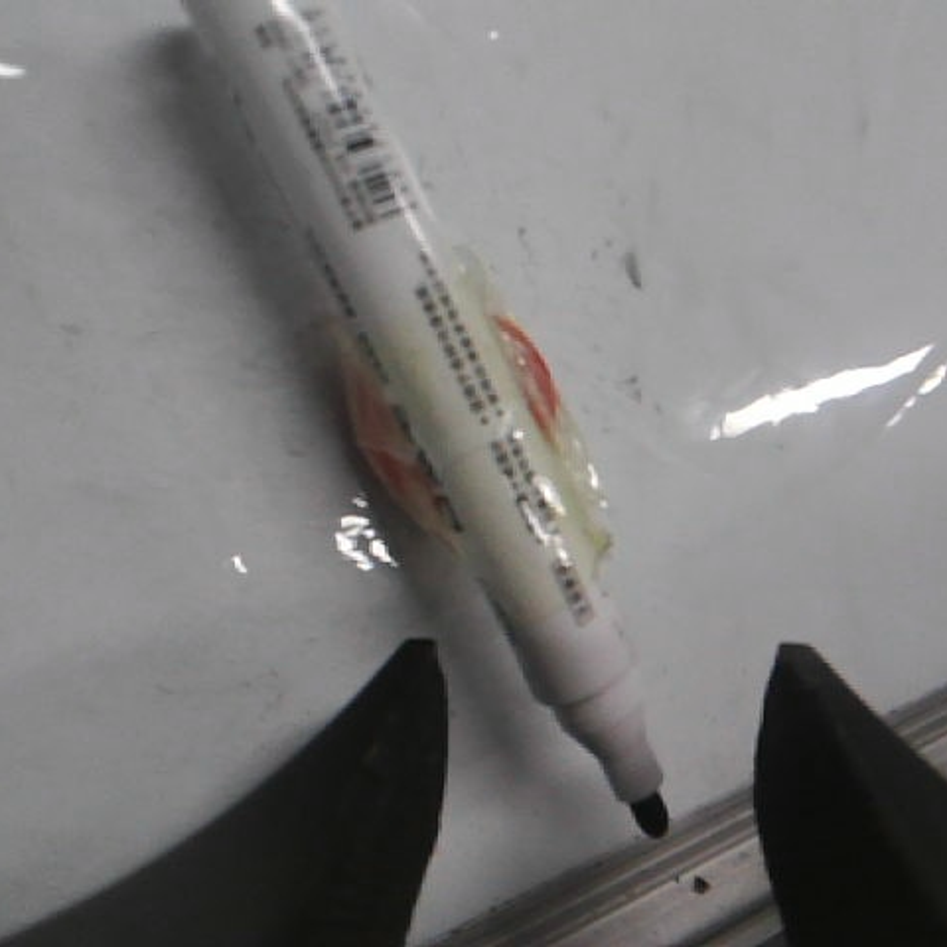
Query: left or right of the gripper, the white marker? Answer in a sentence.
Result: That's left.
Query: In the approach direction, what's the distance between the fingertips and the white marker? Tell me briefly.
Result: Close to 0.018 metres.
Query: quick one: wrist camera frame, up or down for the fingers to point at the white marker
Answer in a sentence.
Result: The gripper should go up.
